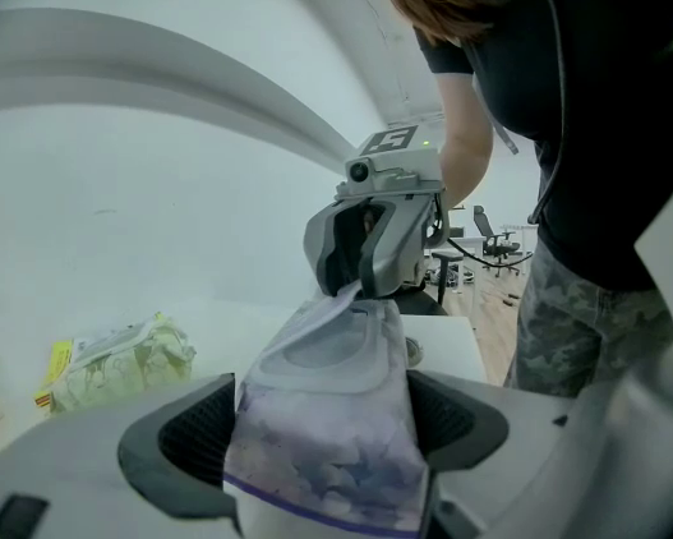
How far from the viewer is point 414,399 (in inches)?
3.55

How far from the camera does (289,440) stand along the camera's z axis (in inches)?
2.63

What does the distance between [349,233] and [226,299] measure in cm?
51.8

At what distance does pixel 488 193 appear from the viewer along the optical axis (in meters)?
2.721

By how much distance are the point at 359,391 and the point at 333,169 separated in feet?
4.603

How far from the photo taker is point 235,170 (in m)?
0.572

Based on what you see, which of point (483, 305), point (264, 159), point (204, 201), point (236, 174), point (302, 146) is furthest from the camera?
point (483, 305)

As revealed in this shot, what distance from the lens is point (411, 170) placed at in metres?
0.157

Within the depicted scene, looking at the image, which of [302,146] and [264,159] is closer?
[264,159]

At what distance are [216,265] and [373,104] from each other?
291.7cm

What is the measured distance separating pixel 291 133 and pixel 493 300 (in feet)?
8.231

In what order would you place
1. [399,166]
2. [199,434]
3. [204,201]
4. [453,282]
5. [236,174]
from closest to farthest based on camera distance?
1. [199,434]
2. [399,166]
3. [204,201]
4. [236,174]
5. [453,282]

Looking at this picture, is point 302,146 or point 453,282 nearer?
point 302,146

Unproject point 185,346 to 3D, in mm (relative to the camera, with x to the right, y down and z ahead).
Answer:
(-153, 78, 155)

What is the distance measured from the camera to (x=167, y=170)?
37.0 centimetres

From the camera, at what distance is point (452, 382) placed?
3.11 inches

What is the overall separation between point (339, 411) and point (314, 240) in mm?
100

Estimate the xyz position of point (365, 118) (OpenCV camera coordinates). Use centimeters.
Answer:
(31.4, -151.8, 166.7)

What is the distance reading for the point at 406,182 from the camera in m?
0.153

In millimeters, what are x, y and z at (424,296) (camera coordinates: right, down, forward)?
(483, 147, 1008)

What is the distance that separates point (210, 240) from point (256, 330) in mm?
358

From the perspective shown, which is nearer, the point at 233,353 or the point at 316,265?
the point at 316,265

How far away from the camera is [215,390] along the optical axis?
74 millimetres
